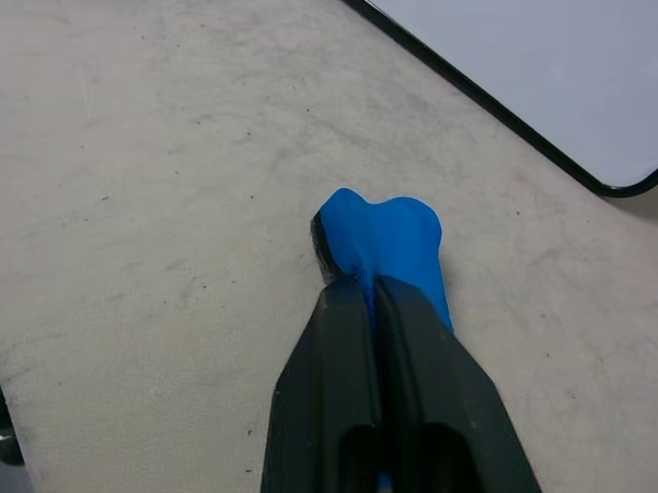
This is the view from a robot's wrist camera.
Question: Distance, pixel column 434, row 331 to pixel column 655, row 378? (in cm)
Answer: 10.8 centimeters

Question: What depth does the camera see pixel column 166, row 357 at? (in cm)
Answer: 10.3 centimeters

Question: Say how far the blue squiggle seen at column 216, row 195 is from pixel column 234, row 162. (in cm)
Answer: no blue squiggle visible

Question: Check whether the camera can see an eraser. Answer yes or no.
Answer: yes

